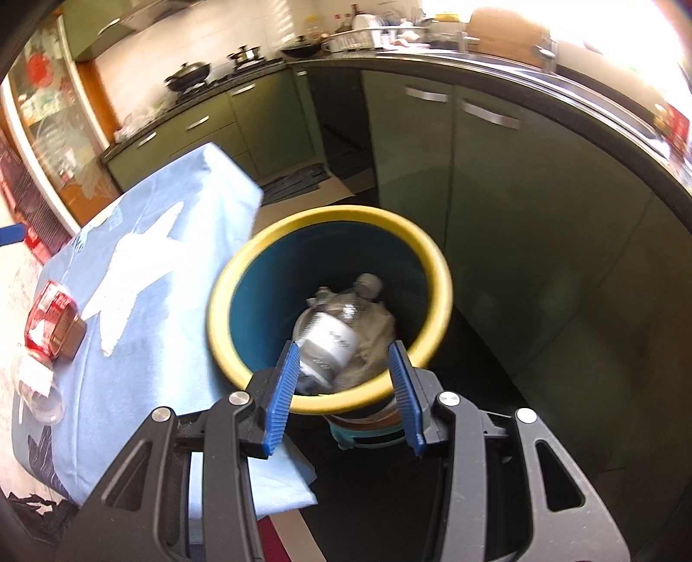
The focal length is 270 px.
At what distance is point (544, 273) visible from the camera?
15.75 inches

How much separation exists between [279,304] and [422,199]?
1.850ft

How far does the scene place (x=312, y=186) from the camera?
1571mm

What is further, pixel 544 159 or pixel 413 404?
pixel 544 159

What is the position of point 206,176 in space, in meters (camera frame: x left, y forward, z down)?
(0.218, 0.360, -0.171)

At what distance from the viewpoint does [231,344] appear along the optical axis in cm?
23.7

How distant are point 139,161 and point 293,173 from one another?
105.6 centimetres

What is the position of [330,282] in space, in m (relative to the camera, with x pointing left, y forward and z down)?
(0.018, 0.384, -0.001)

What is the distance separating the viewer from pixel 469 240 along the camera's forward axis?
609 mm

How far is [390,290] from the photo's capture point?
343 mm

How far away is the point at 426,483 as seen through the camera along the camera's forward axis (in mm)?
572

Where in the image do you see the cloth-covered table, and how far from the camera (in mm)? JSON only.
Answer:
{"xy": [164, 268], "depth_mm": 237}

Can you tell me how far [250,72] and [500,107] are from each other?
1.45 m

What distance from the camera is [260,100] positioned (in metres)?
1.24

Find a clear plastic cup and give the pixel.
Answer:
[41, 389]

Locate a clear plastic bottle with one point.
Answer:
(333, 333)

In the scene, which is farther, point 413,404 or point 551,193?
point 551,193

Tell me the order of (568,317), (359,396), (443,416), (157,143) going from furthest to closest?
(157,143), (568,317), (359,396), (443,416)

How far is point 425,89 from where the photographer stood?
1.490 feet

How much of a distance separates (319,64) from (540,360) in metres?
1.28
